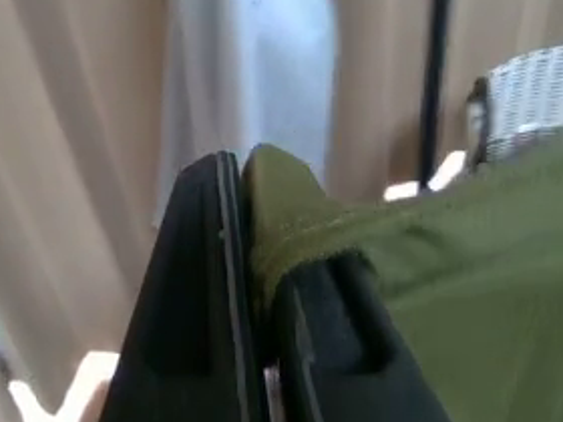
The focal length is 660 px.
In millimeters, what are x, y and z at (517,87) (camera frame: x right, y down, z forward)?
(356, -191, 1062)

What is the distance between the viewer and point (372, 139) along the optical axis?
122.1 centimetres

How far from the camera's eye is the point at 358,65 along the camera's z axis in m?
1.099

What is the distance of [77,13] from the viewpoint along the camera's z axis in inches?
30.32

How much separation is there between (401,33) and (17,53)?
626 mm

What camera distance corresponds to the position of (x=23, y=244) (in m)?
0.931

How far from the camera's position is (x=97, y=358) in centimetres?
117.2

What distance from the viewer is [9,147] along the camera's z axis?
827mm

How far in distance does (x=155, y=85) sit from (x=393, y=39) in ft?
1.366

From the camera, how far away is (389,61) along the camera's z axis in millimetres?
1121

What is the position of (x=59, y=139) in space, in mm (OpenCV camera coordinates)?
(-299, -97, 851)

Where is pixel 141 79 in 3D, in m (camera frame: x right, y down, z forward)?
(-0.192, -0.181, 0.880)

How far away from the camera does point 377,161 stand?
126.3cm

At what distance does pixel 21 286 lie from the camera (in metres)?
0.952

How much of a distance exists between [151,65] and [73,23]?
13.2 centimetres

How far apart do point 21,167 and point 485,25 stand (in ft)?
2.890
